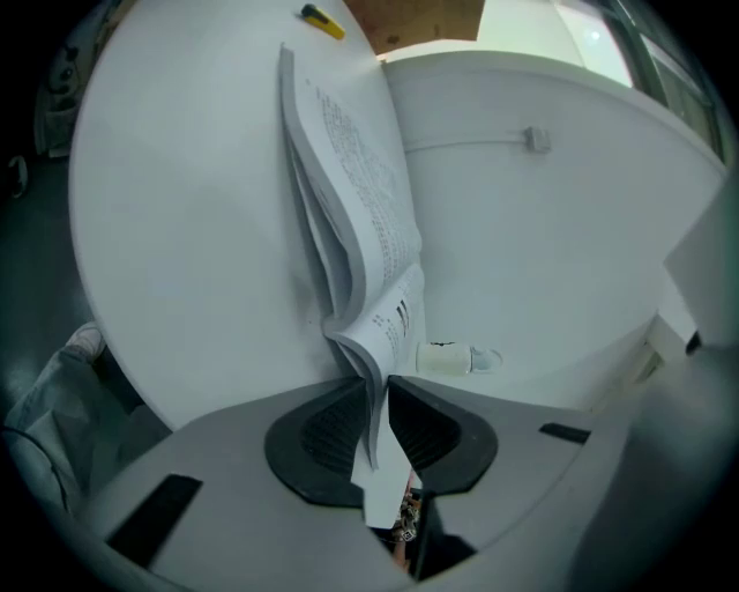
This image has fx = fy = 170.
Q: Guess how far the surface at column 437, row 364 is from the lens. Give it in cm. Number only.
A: 39
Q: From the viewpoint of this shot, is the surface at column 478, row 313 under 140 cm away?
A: yep
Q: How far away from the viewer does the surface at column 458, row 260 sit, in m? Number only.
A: 0.65
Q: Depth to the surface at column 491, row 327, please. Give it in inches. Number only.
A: 29
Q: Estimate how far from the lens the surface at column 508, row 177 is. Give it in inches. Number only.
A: 18
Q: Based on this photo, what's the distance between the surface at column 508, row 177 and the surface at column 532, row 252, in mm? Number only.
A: 302
